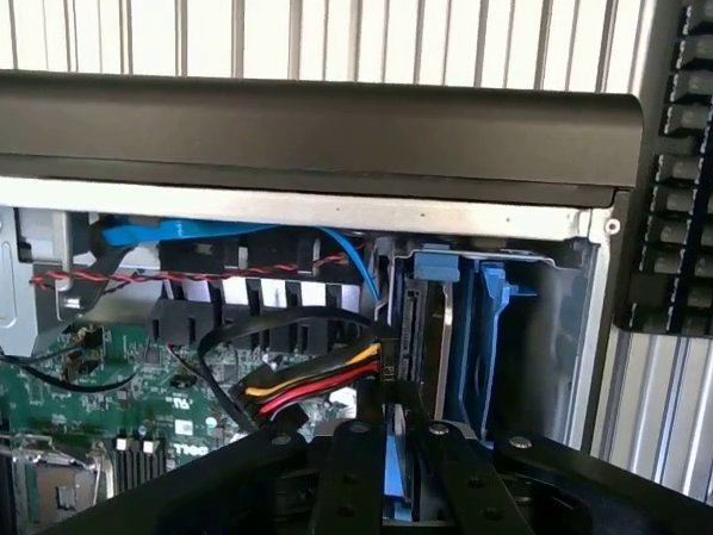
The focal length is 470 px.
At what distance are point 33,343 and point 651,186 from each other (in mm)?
377

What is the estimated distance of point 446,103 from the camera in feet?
0.502

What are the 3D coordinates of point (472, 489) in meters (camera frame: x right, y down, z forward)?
(0.021, 0.039, 0.083)

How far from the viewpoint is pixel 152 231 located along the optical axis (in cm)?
17.6

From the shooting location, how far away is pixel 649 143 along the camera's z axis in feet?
0.975

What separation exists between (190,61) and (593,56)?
274 millimetres

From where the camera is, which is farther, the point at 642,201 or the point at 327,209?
the point at 642,201

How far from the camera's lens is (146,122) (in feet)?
0.517

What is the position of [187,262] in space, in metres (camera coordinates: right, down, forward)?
(-0.086, -0.002, 0.239)

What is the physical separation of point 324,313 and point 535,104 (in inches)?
5.50

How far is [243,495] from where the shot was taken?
3.58 inches

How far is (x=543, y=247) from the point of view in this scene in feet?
0.574

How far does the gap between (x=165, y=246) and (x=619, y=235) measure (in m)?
0.203

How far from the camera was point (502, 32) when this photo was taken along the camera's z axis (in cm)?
31.0

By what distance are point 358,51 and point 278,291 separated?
18.2 centimetres

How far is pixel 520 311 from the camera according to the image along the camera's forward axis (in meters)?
0.228

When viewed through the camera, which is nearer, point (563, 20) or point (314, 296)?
point (314, 296)

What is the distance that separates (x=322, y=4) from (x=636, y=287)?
0.281 meters

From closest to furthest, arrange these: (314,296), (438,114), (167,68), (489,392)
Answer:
1. (438,114)
2. (489,392)
3. (314,296)
4. (167,68)

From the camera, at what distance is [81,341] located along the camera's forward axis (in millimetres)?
327

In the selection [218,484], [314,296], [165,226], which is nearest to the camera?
[218,484]

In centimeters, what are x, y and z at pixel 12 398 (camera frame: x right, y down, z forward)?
(-26.6, 10.2, 35.7)

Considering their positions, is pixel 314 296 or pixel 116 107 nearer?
pixel 116 107
